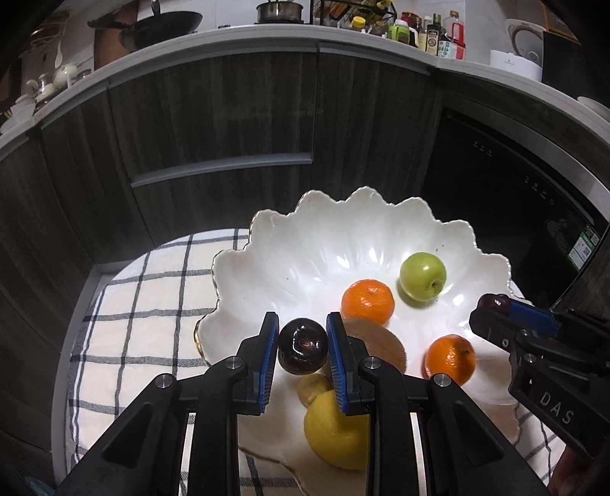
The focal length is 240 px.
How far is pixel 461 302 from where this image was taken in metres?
0.208

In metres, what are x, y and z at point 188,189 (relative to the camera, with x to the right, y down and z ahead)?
(-0.356, -0.221, 0.645)

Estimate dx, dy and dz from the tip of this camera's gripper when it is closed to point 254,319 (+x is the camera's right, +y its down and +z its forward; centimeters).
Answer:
(-3.8, 1.3, 5.1)

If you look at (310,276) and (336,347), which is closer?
(336,347)

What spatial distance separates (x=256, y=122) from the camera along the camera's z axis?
553mm

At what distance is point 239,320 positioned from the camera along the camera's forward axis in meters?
0.168

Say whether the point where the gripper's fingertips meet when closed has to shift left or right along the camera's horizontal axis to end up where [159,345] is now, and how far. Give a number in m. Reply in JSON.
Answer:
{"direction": "left", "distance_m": 0.138}

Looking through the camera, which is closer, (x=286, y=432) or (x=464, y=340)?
(x=286, y=432)

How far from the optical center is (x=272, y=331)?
0.333 feet

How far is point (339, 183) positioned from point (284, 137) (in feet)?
0.785

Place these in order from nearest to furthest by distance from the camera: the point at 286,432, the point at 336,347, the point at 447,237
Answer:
1. the point at 336,347
2. the point at 286,432
3. the point at 447,237

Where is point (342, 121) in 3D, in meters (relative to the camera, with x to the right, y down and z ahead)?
(0.117, -0.398, 0.583)

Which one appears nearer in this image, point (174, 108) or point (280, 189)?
point (174, 108)

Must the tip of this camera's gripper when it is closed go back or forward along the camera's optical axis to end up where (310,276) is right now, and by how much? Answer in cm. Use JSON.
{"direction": "forward", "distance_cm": 10.6}

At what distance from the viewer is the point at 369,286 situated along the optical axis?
0.188 m

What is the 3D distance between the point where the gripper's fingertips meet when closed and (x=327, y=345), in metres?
0.025

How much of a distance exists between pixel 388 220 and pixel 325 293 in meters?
0.111

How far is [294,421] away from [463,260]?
231 mm

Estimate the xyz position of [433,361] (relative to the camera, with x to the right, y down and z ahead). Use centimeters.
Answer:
(10.4, 8.1, 15.2)

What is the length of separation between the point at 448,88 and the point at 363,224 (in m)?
0.641

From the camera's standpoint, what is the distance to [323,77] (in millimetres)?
481

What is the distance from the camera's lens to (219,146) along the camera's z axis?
0.581 meters

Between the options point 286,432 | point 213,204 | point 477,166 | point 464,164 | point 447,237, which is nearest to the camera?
point 286,432

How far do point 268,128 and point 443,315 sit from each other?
1.987 ft

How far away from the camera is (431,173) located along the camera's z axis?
67.2 cm

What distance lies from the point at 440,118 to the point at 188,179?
2.663ft

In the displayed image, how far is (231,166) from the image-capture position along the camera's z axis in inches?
24.66
